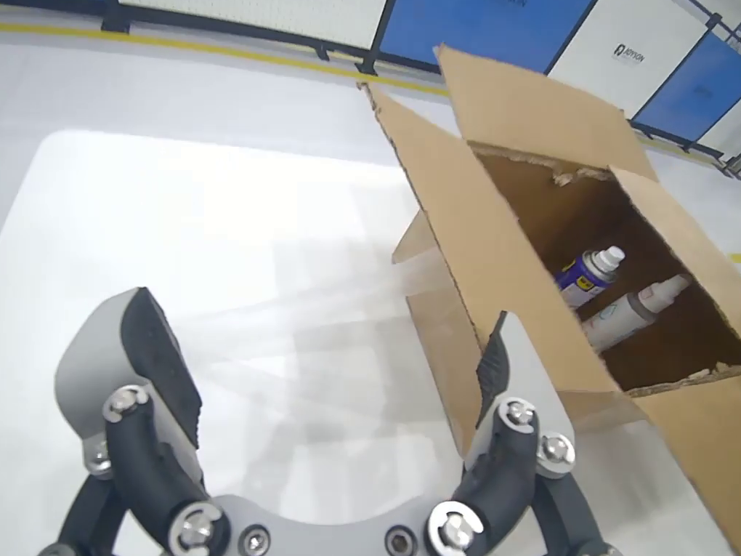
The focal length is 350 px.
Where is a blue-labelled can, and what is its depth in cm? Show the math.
Pixel: (589, 273)
Endpoints: (579, 256), (604, 289)
Apparent size = sqrt((604 - 579)^2 + (289 - 256)^2) = 41 px
Physical size ≈ 4.4 cm
Depth = focal length * physical size / apparent size = 350 * 4.4 / 41 = 37.6 cm
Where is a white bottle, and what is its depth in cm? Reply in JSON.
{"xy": [636, 310], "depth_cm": 34.4}
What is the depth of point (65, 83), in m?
1.472
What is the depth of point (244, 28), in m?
2.023
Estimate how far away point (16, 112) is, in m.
1.286
